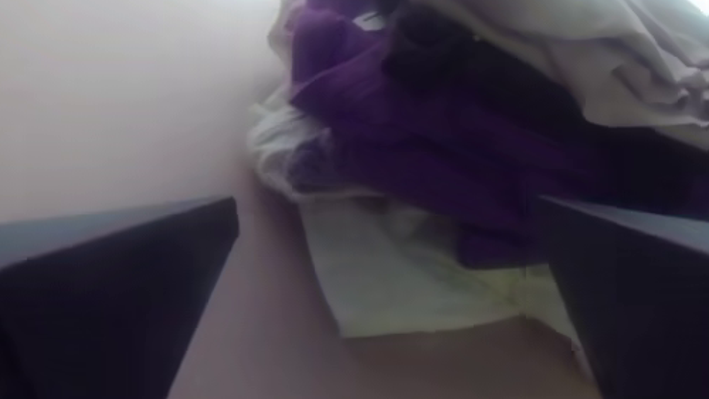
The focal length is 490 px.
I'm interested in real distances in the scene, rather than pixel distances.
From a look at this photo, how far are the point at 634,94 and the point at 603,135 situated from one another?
28 mm

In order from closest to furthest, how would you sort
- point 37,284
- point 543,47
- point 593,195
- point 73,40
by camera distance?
1. point 37,284
2. point 543,47
3. point 593,195
4. point 73,40

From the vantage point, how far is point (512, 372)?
255mm

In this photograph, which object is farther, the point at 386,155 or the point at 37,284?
the point at 386,155

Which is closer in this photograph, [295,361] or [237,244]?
[295,361]

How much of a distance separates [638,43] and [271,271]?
0.215 meters

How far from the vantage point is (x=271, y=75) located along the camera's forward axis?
0.378m

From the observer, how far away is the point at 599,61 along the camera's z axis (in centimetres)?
20.2

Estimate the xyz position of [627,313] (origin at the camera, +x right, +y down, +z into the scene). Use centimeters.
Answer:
(4.4, 2.1, 7.2)

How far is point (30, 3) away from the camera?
11.59 inches

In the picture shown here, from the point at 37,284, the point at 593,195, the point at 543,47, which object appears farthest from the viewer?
the point at 593,195

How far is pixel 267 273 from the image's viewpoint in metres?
0.242

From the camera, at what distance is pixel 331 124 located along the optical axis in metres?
0.208

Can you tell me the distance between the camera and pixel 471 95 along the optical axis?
0.212 meters

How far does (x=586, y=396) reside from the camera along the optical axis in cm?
25.7

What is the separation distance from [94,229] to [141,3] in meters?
0.375

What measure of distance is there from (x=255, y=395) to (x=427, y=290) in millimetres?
105

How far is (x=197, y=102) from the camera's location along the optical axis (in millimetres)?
313

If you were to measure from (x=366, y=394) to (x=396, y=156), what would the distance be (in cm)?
11.1

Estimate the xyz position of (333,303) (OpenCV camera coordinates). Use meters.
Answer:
(-0.010, 0.051, 0.235)

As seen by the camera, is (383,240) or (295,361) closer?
(295,361)

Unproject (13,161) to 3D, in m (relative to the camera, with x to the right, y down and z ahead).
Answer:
(-0.176, -0.008, 0.207)

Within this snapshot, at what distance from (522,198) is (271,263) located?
130 millimetres
